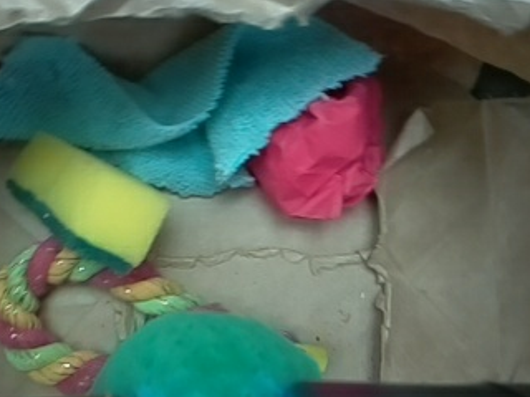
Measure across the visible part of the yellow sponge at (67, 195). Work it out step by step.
Physical size: about 5.6 cm
Endpoints: (13, 166), (152, 241)
Size in the image = sqrt((152 - 13)^2 + (241 - 166)^2) = 158 px
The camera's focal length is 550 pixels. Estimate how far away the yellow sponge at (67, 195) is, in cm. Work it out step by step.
Distance = focal length * physical size / size in the image = 550 * 5.6 / 158 = 19.5 cm
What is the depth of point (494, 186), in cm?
22.5
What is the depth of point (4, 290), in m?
0.21
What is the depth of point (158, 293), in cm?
21.9
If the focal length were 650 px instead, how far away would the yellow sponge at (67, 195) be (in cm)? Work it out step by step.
Distance = focal length * physical size / size in the image = 650 * 5.6 / 158 = 23.0 cm
